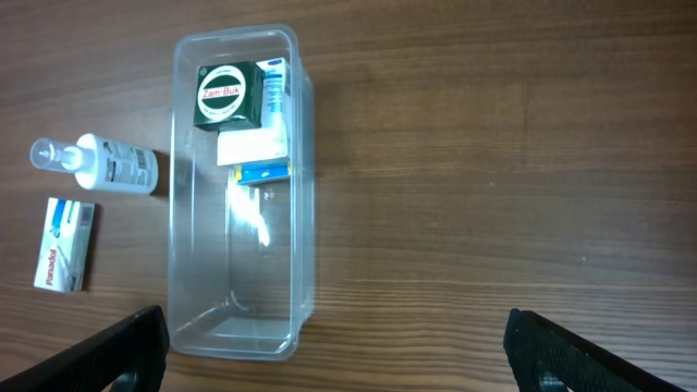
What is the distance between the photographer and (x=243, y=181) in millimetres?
406

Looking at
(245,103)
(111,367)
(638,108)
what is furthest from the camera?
(638,108)

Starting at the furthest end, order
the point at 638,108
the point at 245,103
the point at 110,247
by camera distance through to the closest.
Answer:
the point at 110,247
the point at 638,108
the point at 245,103

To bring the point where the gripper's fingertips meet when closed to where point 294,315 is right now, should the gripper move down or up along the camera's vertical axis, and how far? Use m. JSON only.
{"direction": "down", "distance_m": 0.077}

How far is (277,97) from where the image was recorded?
1.175 feet

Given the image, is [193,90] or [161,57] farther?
[161,57]

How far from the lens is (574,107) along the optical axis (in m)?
0.378

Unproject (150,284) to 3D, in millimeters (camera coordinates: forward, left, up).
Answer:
(456, 253, -117)

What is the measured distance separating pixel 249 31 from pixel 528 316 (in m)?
0.349

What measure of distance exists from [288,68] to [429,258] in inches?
10.12

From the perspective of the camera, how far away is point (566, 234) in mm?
371

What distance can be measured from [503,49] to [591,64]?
0.093 m

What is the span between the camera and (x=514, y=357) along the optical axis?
0.091 metres

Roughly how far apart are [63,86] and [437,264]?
57.0cm

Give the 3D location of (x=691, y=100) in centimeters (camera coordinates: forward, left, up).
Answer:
(35.9, -35.4, 9.7)

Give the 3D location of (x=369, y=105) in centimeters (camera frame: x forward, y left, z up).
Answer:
(42.0, -2.9, 10.7)

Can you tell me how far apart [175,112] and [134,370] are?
1.064 feet

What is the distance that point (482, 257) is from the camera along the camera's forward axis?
0.385 metres

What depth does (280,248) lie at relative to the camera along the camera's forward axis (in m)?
0.428

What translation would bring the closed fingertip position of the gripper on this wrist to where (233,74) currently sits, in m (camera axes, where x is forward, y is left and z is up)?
(0.250, 0.109, 0.153)

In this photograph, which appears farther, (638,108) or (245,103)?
(638,108)

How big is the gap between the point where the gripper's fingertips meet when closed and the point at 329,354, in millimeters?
348

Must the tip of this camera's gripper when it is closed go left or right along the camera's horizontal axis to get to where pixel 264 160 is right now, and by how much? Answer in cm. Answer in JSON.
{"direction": "left", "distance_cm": 8.2}

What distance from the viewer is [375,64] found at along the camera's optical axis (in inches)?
16.64

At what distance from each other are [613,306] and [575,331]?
4.6 centimetres

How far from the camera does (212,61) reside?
0.370 m

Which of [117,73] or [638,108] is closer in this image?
[638,108]
